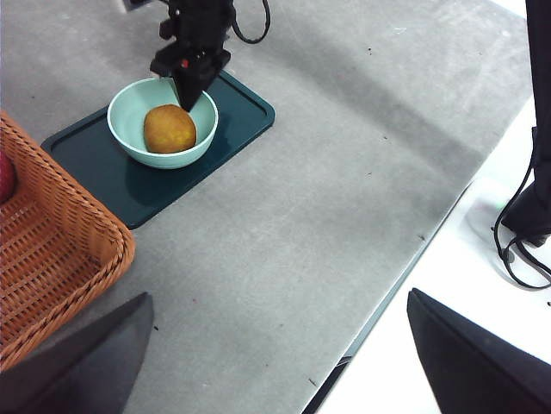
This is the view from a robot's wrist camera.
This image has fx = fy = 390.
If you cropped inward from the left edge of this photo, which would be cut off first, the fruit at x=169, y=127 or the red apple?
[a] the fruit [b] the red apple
[b]
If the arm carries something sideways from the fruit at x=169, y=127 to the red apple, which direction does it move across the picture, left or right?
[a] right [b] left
[b]
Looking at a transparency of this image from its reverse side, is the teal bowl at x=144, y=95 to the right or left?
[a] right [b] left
[a]
